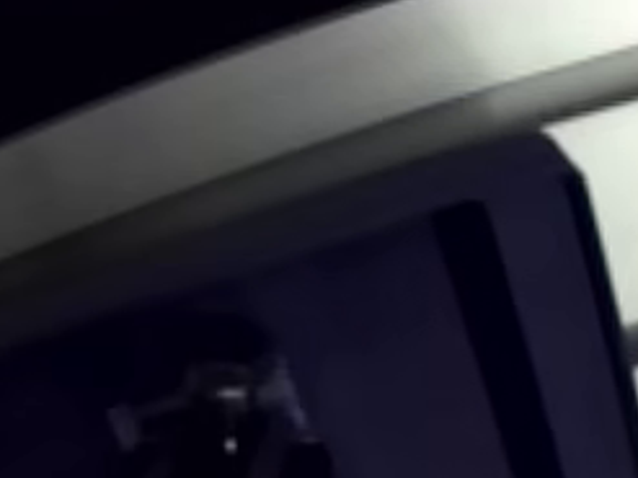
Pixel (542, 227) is three centimetres above the table.
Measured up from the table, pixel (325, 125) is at zero centimetres.
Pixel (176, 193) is zero centimetres above the table.
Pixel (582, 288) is three centimetres above the table.
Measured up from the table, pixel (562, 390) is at three centimetres.
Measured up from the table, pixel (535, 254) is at three centimetres.
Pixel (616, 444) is three centimetres above the table.
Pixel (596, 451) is three centimetres above the table.
